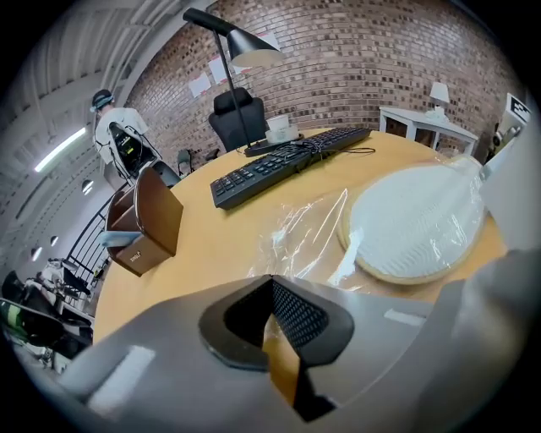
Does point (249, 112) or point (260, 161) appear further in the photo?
point (249, 112)

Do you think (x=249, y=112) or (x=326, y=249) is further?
(x=249, y=112)

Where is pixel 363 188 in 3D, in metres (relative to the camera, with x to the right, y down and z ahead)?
(0.136, -0.039, 0.159)

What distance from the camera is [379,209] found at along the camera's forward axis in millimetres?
124

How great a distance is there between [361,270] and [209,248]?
18.0 centimetres

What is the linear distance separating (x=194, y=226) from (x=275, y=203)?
0.151 metres

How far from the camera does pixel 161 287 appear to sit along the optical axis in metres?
0.137

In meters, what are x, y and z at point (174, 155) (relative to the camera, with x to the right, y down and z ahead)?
(-1.765, -1.108, 1.917)

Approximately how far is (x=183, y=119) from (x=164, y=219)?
6.999 ft

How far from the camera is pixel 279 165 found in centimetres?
21.2

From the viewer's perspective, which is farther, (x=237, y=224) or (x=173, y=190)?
(x=173, y=190)

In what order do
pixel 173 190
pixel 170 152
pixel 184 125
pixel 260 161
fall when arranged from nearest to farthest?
pixel 260 161
pixel 173 190
pixel 184 125
pixel 170 152

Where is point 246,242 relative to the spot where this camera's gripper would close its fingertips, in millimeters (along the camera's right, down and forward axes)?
(-37, -20, 44)

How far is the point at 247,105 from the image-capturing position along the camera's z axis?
3.099ft

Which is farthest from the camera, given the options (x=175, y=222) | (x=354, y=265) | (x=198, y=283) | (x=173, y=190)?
(x=173, y=190)

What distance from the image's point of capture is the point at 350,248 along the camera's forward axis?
0.110 m

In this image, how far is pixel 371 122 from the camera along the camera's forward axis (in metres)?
0.950

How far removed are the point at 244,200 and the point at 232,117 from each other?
3.930ft

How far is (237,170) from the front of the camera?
0.895 ft

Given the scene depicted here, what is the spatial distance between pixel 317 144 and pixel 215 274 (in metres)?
0.298

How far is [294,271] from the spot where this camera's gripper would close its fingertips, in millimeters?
17

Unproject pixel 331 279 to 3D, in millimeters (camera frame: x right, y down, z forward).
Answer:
(55, 58, 100)

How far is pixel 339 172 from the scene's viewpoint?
202mm

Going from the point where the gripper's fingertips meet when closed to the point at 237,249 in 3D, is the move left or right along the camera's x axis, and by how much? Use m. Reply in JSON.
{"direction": "left", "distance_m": 0.048}

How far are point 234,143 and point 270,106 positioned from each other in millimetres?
598

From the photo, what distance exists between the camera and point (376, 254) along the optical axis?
0.312ft

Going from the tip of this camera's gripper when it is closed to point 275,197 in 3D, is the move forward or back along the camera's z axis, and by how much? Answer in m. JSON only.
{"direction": "forward", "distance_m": 0.091}
